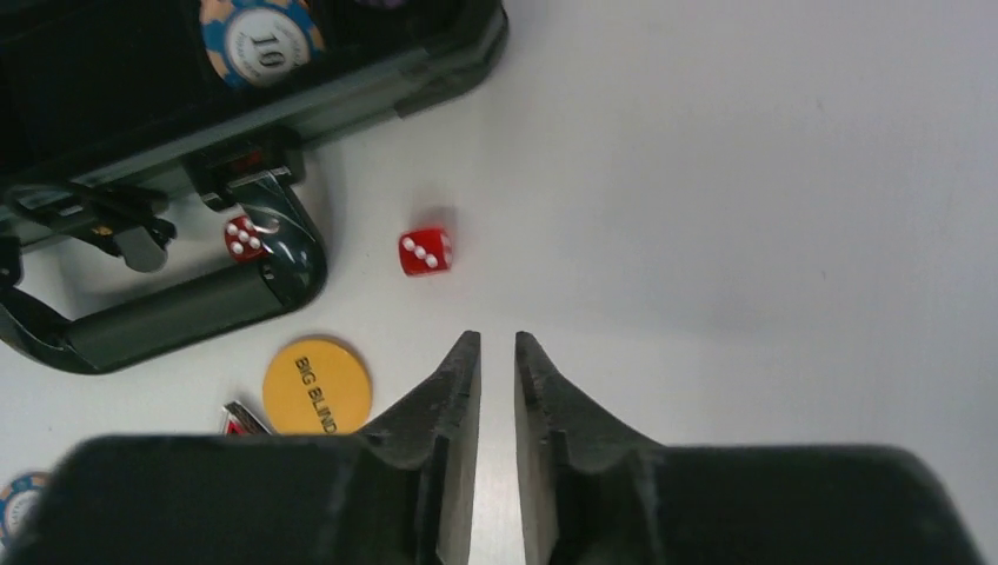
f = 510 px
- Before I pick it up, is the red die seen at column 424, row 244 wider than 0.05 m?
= nope
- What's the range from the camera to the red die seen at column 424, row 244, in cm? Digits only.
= 20
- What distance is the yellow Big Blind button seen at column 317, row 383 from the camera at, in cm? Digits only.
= 21
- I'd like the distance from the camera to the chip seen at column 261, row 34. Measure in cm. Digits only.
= 18
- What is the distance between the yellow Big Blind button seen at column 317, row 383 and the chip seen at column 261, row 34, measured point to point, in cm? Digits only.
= 14
